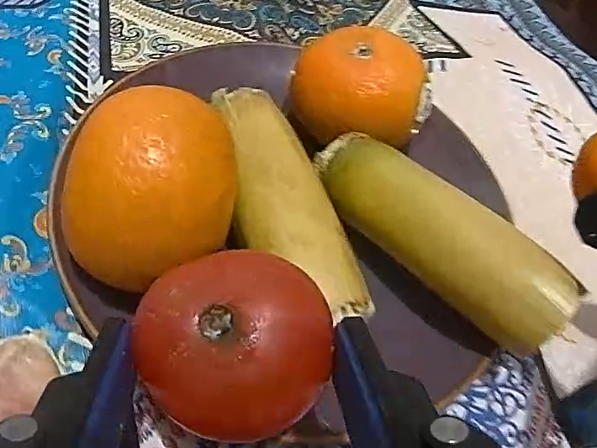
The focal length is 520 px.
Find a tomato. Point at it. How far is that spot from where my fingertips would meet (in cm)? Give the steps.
Where the fingertips would meet: pixel (235, 335), depth ≈ 13.1 cm
Tomato: pixel (233, 334), depth ≈ 10.6 cm
Ahead = object depth − fingertip depth = 10.6 − 13.1 = -2.5 cm
Right of the fingertips ≈ 0.0 cm
Down from the fingertips ≈ -0.7 cm
Straight-line distance = √(ahead² + right² + down²) = √((-2.5)² + 0.0² + (-0.7)²) = 2.6 cm
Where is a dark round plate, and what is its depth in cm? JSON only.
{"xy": [420, 334], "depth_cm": 18.4}
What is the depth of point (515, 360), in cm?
18.7
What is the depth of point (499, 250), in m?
0.158
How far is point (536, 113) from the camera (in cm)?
29.2
